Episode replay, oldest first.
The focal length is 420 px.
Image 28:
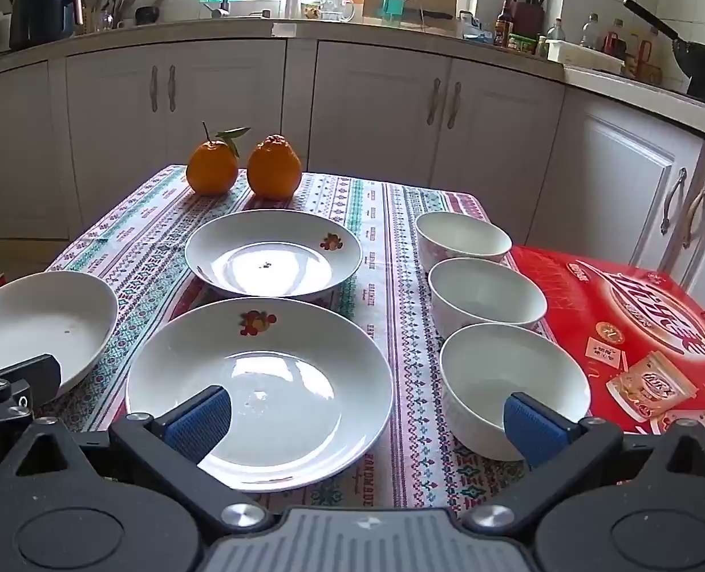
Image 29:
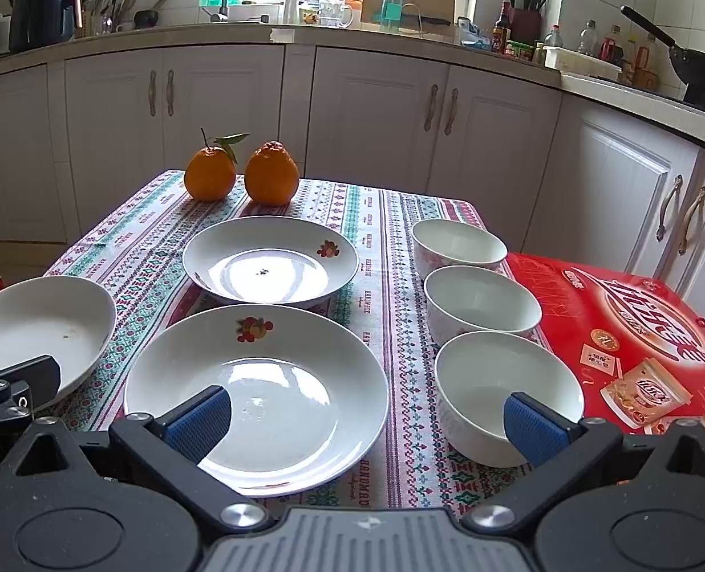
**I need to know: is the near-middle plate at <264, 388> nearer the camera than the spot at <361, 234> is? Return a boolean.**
True

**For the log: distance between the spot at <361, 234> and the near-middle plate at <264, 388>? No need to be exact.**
It comes to 31 centimetres.

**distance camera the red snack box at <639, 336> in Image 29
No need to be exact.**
It's about 45 centimetres away.

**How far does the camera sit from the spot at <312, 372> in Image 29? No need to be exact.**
33 centimetres, roughly.

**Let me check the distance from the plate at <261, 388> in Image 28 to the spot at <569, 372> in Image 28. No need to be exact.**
They're about 23 centimetres apart.

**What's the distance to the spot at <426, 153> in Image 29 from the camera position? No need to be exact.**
Estimated at 124 centimetres.

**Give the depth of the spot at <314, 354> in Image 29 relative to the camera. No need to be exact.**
Maybe 34 centimetres.

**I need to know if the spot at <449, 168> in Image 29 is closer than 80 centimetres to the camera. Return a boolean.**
False

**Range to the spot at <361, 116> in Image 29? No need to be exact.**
Its depth is about 118 centimetres.

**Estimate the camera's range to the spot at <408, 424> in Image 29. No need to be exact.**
The spot at <408, 424> in Image 29 sits about 30 centimetres away.

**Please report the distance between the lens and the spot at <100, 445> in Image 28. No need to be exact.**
7 centimetres.

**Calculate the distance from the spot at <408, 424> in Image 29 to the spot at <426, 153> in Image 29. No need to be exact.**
Around 108 centimetres, point to point.

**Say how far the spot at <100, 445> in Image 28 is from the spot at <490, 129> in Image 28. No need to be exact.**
They're about 132 centimetres apart.

